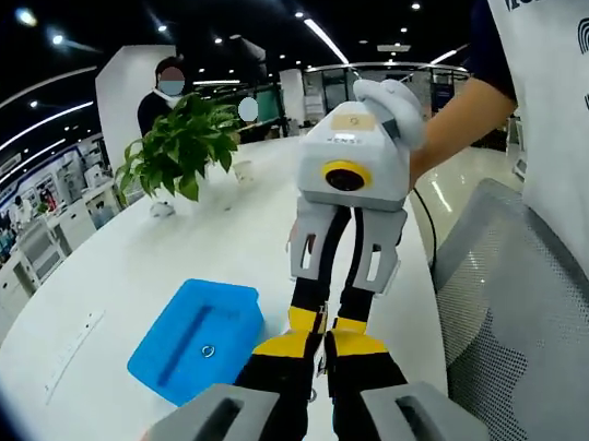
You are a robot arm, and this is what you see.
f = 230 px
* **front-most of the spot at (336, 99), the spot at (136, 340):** spot at (136, 340)
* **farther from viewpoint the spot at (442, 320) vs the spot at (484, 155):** spot at (484, 155)
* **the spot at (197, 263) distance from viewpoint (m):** 0.431
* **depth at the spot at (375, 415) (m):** 0.040
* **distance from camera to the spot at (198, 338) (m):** 0.266
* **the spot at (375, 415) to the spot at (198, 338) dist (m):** 0.295
